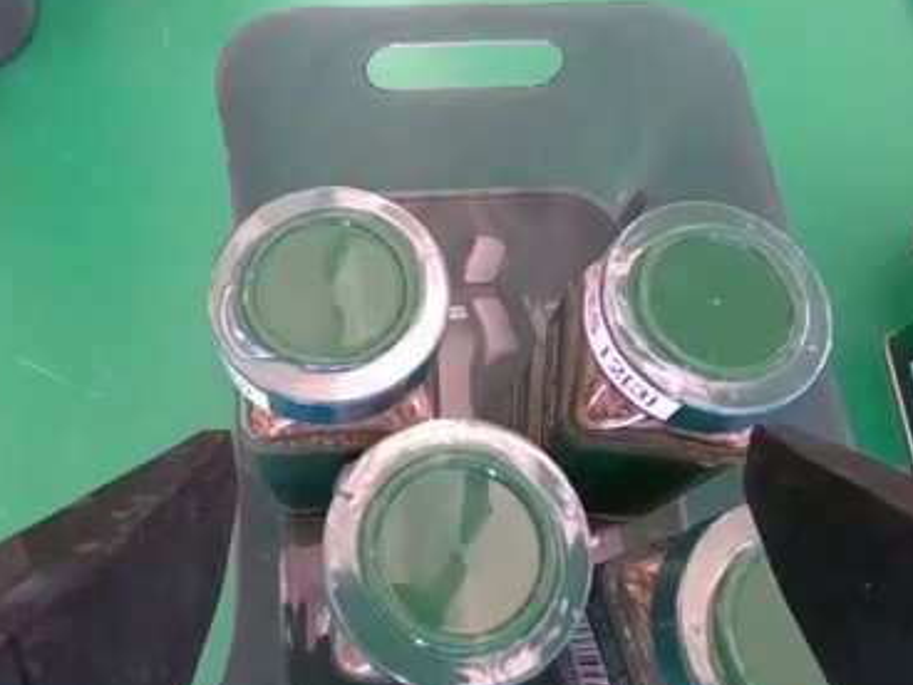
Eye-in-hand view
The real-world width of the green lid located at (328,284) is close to 3.3 cm.
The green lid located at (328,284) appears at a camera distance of 14.9 cm.
